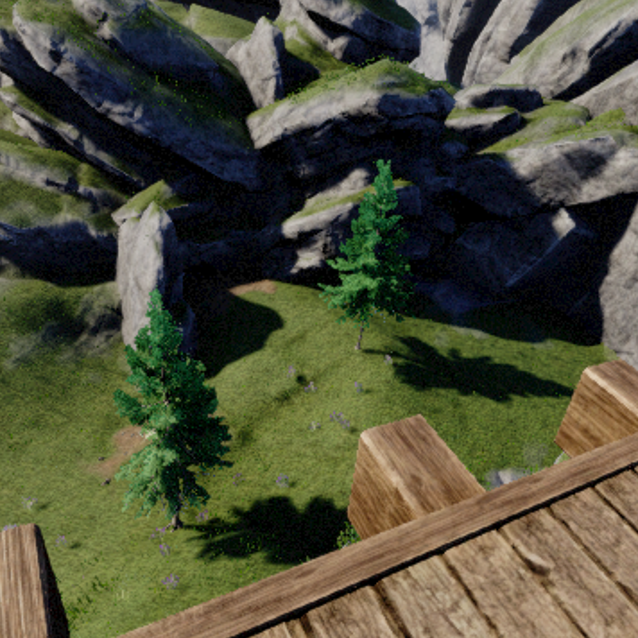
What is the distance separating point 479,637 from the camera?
1439 millimetres

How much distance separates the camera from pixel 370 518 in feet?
7.38

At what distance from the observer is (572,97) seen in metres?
41.4

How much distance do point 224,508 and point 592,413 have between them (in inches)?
989

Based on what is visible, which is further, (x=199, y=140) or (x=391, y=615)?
(x=199, y=140)

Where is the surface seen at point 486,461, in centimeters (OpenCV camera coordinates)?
(795, 673, 2564)

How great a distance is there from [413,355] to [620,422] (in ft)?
98.5

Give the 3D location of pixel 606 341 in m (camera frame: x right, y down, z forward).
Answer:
(18.74, 1.45, 34.58)

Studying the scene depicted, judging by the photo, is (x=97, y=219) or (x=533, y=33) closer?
(x=97, y=219)

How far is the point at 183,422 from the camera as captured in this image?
69.7 feet

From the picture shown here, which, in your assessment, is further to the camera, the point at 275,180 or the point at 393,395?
the point at 275,180

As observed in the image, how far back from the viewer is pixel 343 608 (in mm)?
1508

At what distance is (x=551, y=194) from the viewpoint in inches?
1351

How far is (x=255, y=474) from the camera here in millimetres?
27642

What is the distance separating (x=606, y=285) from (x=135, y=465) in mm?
29461

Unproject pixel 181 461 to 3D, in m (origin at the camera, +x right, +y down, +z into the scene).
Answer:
(-4.90, 5.40, 22.35)

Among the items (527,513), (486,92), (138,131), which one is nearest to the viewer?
(527,513)

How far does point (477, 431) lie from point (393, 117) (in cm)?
1734

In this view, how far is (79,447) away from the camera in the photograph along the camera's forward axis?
30.7 metres

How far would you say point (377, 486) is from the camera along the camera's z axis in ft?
7.03

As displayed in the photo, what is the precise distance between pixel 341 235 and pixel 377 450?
3322 centimetres

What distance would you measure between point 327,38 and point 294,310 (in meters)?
19.2

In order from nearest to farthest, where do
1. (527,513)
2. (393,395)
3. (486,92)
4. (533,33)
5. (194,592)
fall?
(527,513) < (194,592) < (393,395) < (486,92) < (533,33)
